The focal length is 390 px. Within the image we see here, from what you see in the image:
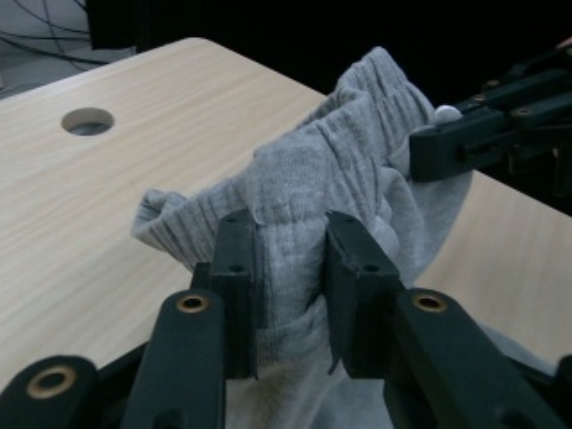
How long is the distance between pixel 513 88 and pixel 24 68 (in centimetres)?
191.0

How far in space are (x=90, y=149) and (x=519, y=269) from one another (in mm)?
399

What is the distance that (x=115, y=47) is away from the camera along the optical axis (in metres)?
1.654

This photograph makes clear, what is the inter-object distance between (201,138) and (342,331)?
338mm

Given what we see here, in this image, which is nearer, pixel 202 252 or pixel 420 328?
pixel 420 328

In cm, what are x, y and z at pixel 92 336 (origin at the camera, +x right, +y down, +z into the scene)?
(-12.0, 7.5, 22.9)

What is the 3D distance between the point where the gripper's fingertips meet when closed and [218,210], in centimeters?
2.7

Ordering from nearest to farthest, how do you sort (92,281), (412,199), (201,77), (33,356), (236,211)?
(236,211) < (412,199) < (33,356) < (92,281) < (201,77)

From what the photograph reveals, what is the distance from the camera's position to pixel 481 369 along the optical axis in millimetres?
55

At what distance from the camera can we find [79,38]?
5.887ft

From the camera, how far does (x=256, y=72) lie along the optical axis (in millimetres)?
516

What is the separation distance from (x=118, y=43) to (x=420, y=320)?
1899 mm

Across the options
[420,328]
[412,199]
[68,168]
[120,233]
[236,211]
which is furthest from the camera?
[68,168]

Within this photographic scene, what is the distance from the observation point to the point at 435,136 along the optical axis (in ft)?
0.563

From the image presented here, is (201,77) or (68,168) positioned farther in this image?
(201,77)

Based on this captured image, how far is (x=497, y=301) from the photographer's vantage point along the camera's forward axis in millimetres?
323

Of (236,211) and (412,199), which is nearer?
(236,211)

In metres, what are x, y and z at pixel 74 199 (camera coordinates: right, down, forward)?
(-0.172, -0.012, 0.301)

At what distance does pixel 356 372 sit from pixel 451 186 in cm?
13.5

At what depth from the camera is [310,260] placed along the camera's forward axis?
0.102 metres

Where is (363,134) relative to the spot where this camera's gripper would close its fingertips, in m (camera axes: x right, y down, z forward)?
(0.029, -0.038, 0.037)

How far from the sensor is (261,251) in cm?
10.2

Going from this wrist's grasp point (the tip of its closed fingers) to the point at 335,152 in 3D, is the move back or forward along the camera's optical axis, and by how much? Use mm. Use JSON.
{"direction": "forward", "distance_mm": 32}

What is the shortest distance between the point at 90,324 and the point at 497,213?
381 millimetres

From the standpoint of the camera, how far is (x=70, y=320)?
0.233 metres

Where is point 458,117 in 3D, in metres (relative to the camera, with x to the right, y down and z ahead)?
(0.079, -0.045, 0.184)

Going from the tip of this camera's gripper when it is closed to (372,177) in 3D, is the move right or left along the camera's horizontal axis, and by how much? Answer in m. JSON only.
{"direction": "right", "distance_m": 0.034}
